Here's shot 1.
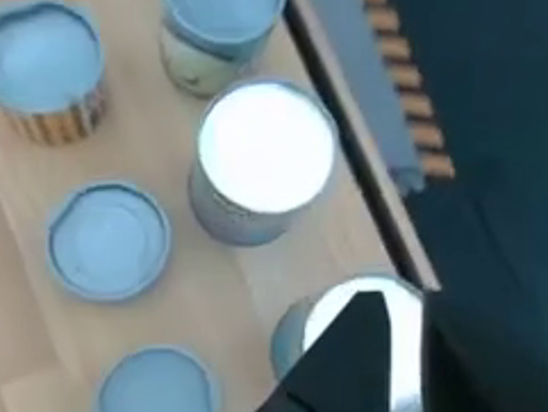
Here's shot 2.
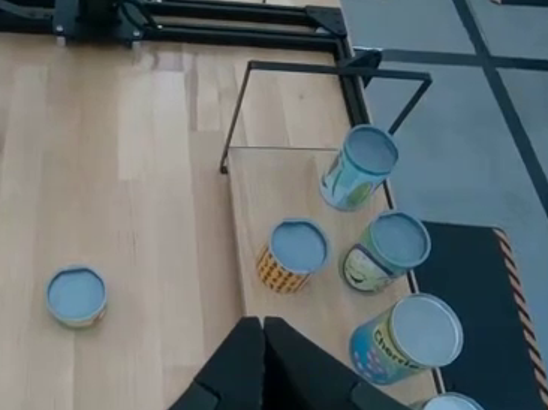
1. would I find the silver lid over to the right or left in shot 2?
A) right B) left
A
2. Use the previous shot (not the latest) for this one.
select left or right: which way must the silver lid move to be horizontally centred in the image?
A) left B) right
B
